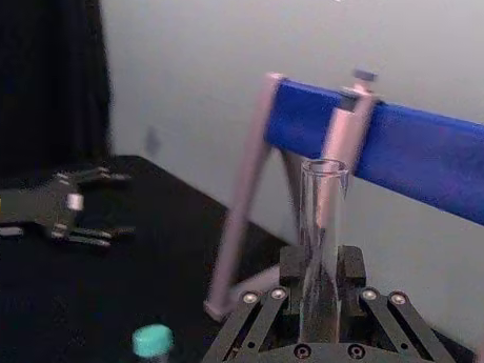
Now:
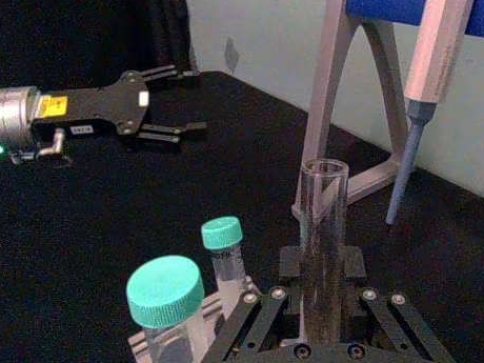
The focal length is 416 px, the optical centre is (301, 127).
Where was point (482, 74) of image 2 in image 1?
[373, 189]
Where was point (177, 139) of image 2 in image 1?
[107, 243]
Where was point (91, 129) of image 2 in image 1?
[17, 231]
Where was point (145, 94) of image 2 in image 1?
[77, 197]
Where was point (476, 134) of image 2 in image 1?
[368, 238]
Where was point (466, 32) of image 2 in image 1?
[355, 175]
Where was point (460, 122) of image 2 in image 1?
[356, 227]
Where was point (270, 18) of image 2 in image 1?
[195, 115]
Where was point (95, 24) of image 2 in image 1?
[9, 100]
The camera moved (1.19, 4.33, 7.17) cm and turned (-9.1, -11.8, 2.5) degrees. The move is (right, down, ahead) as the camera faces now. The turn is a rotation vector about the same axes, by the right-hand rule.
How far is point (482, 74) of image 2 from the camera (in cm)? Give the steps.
In image 1: (373, 189)
Lens distortion: small
With the camera's turn undone = (373, 189) rotated by (9.1, 11.8, -2.5) degrees = (466, 119)
Shift in y = 119 - 74 = 45 px
Pixels from centre = 119 - 127 = -8 px
Depth = (focal length * move down - pixels from centre * move ahead) / shift = (416 * 4.33 - (-8) * 7.17) / 45 = (1801.28 - (-57.36)) / 45 = 1858.64 / 45 = 41.3 cm
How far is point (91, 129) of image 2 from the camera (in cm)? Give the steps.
In image 1: (17, 231)
Lens distortion: small
With the camera's turn undone = (17, 231) rotated by (9.1, 11.8, -2.5) degrees = (137, 165)
Shift in x = 137 - 91 = 46 px
Pixels from centre = 137 - 301 = -164 px
Depth = (focal length * move right - pixels from centre * move ahead) / shift = (416 * 1.19 - (-164) * 7.17) / 46 = (495.04 - (-1175.88)) / 46 = 1670.92 / 46 = 36.3 cm
